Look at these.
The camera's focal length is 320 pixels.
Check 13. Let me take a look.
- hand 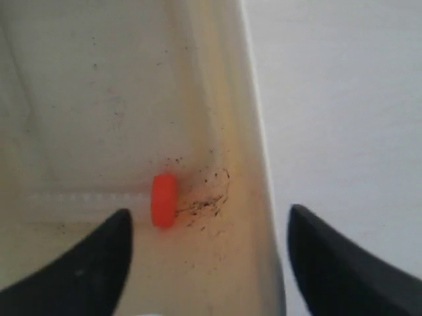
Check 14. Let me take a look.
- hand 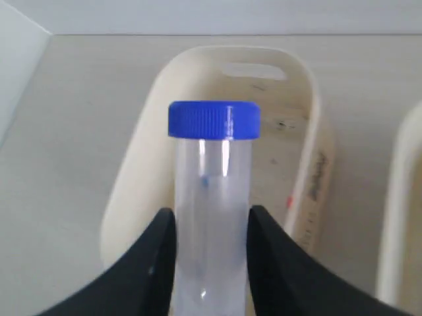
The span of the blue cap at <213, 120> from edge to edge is 0.01 metres.
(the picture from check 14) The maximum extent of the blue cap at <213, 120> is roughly 0.03 metres.
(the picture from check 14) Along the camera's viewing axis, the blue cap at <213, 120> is 0.10 metres out.
